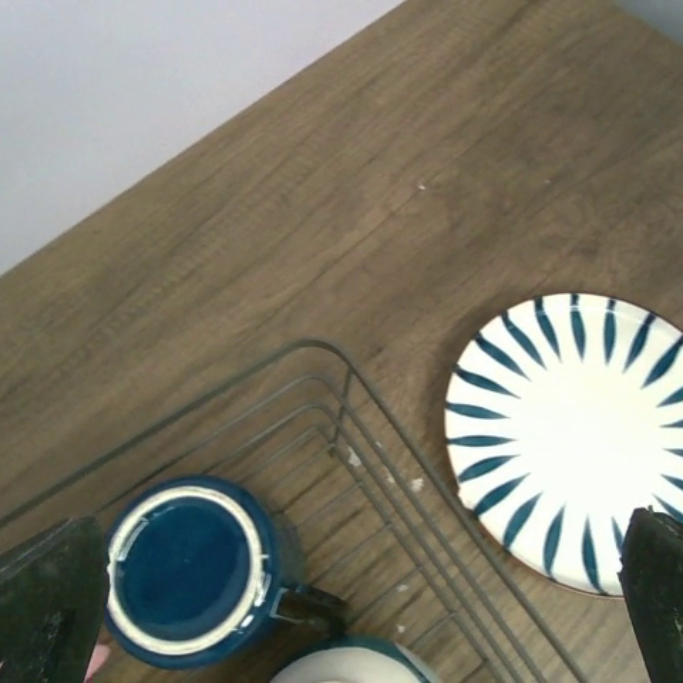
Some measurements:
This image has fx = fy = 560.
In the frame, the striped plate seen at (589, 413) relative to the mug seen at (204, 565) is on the right.
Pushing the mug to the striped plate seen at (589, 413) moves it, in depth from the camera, farther
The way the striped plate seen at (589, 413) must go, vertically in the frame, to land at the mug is down.
